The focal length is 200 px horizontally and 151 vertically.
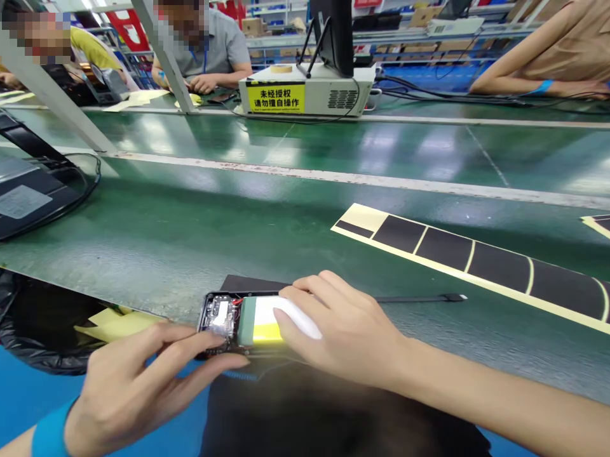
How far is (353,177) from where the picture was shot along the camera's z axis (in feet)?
1.517

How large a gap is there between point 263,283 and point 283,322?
99 mm

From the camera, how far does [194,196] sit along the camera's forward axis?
0.385 metres

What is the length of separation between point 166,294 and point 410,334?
0.309m

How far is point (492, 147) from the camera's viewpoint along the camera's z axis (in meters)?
1.137

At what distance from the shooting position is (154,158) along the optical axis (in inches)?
19.50

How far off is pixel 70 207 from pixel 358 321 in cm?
59.9

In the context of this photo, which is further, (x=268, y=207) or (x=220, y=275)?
(x=268, y=207)

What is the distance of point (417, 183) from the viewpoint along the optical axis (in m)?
0.461

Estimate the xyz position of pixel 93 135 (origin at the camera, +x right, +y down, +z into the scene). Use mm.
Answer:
(-570, -336, 441)

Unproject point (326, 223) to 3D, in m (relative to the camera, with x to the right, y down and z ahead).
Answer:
(0.033, -0.012, 0.356)

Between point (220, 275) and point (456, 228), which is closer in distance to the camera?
point (220, 275)

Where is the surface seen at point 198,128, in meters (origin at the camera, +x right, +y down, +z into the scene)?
(-0.497, -0.618, 0.843)

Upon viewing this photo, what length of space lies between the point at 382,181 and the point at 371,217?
142mm

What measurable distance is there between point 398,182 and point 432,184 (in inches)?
2.63

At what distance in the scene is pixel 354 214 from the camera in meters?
0.378

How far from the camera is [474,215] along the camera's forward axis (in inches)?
15.90

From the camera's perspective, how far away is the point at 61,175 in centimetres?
37.1

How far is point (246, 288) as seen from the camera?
0.861ft

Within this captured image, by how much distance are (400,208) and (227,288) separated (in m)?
0.355
